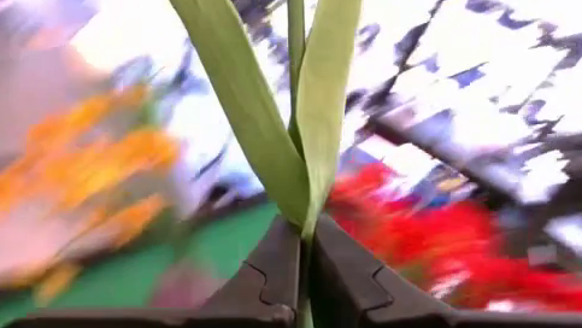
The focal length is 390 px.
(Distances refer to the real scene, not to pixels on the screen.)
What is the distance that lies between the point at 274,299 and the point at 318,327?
0.03 meters

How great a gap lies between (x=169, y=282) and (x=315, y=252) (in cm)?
41.7

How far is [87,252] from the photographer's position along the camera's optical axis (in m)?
0.44

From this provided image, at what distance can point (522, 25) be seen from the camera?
2.59 m

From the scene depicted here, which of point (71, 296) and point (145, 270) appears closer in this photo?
point (71, 296)

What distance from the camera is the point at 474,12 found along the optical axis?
2620mm

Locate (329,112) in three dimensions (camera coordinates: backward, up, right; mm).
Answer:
(-107, 14, 10)

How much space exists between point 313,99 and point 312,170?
0.062ft

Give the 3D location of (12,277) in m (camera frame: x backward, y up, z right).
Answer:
(-0.371, -0.116, -0.283)

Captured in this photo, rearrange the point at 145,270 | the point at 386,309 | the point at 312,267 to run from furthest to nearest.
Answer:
1. the point at 145,270
2. the point at 312,267
3. the point at 386,309

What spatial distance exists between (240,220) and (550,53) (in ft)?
8.85

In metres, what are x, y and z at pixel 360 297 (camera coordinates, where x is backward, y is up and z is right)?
(-0.064, -0.022, 0.011)

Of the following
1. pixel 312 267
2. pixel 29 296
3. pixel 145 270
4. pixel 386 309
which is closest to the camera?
pixel 386 309

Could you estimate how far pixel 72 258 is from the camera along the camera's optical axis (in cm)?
42.3

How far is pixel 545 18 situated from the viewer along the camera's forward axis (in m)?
2.59

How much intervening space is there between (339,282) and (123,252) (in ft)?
1.49

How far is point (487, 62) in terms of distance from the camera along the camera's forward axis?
2595 millimetres

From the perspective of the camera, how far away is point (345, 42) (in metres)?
0.11

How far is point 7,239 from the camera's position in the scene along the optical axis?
40.8cm

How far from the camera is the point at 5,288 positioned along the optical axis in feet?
1.18

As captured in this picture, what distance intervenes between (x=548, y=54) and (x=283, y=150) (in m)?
3.01

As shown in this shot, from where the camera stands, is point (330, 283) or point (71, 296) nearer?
point (330, 283)

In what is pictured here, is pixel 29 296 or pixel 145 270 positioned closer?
pixel 29 296
